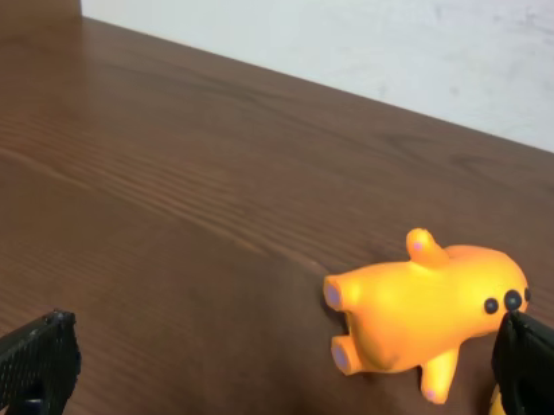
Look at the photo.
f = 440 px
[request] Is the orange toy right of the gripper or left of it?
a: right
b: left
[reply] a: right
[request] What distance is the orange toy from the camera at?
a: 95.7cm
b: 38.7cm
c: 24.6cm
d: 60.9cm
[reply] c: 24.6cm
